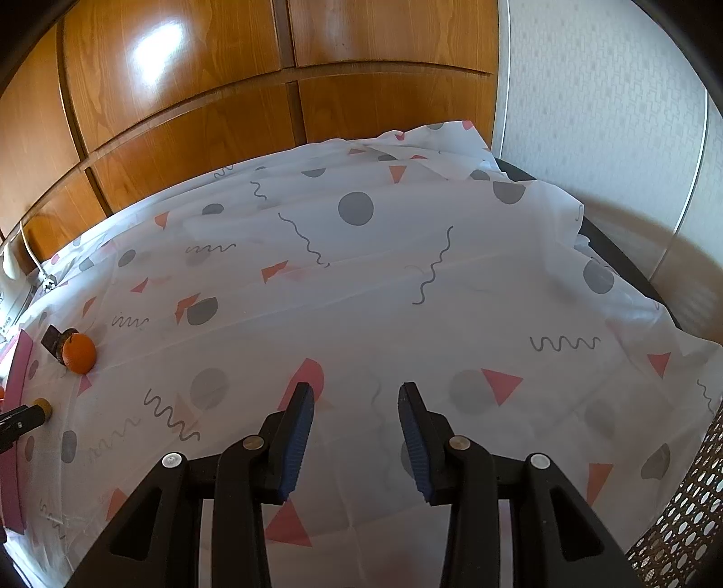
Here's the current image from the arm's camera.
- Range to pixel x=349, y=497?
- 11.5cm
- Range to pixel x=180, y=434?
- 13.7cm
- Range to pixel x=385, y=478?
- 12.0cm
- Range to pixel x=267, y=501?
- 6.3cm
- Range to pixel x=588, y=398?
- 12.9cm
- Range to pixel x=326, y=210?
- 23.5cm
